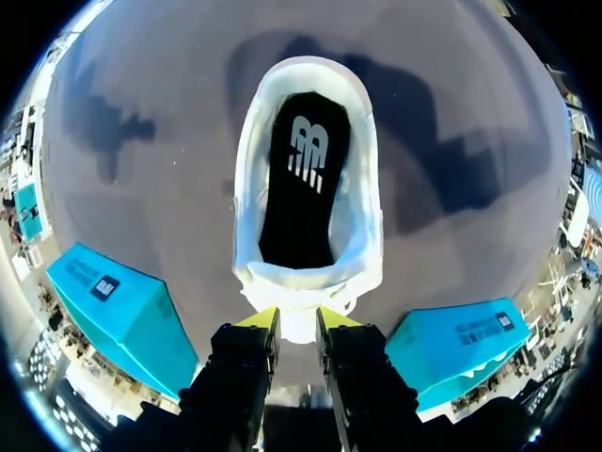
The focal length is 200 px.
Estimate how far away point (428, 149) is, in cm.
16.9
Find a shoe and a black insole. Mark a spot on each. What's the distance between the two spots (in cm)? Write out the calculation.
Shoe: at (308, 217), depth ≈ 17.1 cm
Black insole: at (312, 129), depth ≈ 13.5 cm
Offset across the image ≈ 6.4 cm
Depth offset = 17.1 − 13.5 = 3.6 cm
Distance = √(offset across the image² + depth offset²) = √(6.4² + 3.6²) = 7.3 cm
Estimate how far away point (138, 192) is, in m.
0.206
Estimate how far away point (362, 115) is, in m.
0.081
